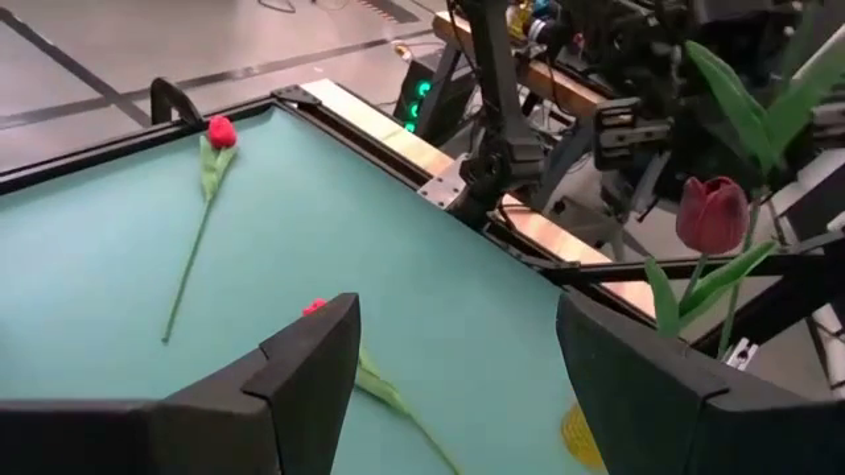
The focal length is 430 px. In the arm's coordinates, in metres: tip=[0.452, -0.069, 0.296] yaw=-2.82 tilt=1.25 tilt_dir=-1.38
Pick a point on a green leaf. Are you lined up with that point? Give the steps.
Green leaf: pixel (658, 281)
Where the gripper would land if lowered vertically: below the image
Error right in the image ≈ 0.187 m
Error up in the image ≈ 0.138 m
Image right, in the arm's axes = (cos(yaw), sin(yaw)) = (cos(-2.82), sin(-2.82)) = (-0.949, -0.316)
Image up, in the arm's axes = (-sin(yaw), cos(yaw)) = (0.316, -0.949)
Move = error right · image right + error up · image up = 0.187 · (-0.949, -0.316) + 0.138 · (0.316, -0.949) = (-0.134, -0.190) m
New position = tip + move = (0.452, -0.069) + (-0.134, -0.190) = (0.318, -0.259) m
Length of the move = √((-0.134)² + (-0.190)²) = 0.232 m
Lined up (within 0.02 m)? 0.232 ≥ 0.02, so no
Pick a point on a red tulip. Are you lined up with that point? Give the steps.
Red tulip: pixel (710, 224)
Where the gripper would land if lowered vertically: below the image
Error right in the image ≈ 0.173 m
Error up in the image ≈ 0.127 m
Image right, in the arm's axes = (cos(yaw), sin(yaw)) = (cos(-2.82), sin(-2.82)) = (-0.949, -0.316)
Image up, in the arm's axes = (-sin(yaw), cos(yaw)) = (0.316, -0.949)
Move = error right · image right + error up · image up = 0.173 · (-0.949, -0.316) + 0.127 · (0.316, -0.949) = (-0.124, -0.175) m
New position = tip + move = (0.452, -0.069) + (-0.124, -0.175) = (0.328, -0.244) m
Length of the move = √((-0.124)² + (-0.175)²) = 0.214 m
Lined up (within 0.02 m)? 0.214 ≥ 0.02, so no
